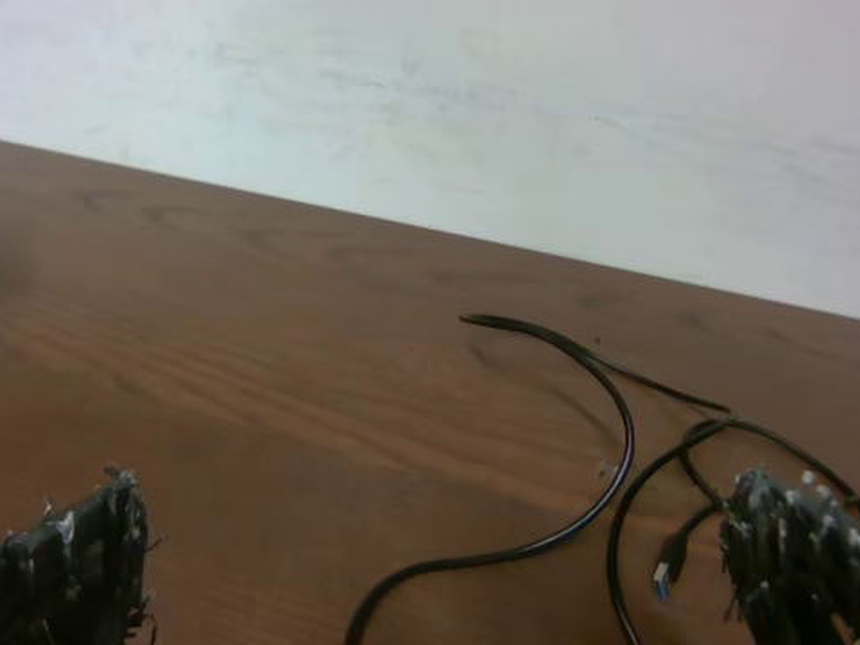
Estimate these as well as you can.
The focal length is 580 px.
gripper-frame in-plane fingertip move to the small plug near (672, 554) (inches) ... 5 to the right, then 6 down
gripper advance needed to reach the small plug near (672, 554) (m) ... 0.15
